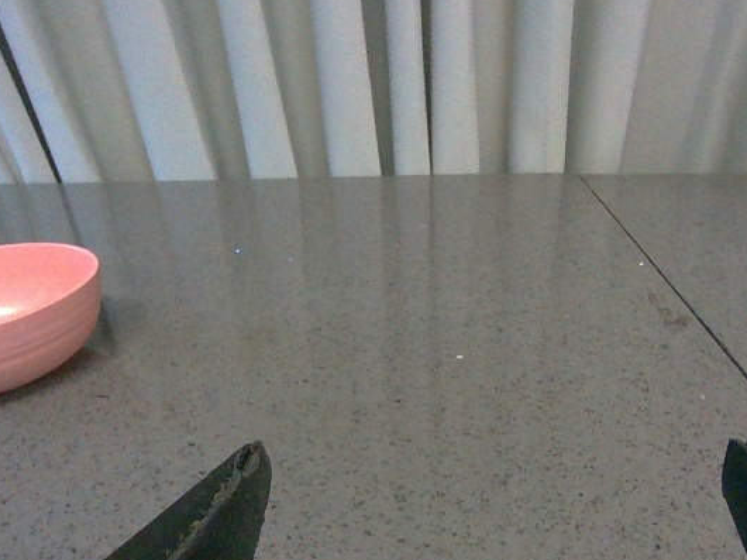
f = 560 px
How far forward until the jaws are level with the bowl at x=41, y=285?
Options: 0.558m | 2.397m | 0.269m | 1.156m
0.269m
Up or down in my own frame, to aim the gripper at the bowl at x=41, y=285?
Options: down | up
down
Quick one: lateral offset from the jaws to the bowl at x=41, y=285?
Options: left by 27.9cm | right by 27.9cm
left by 27.9cm
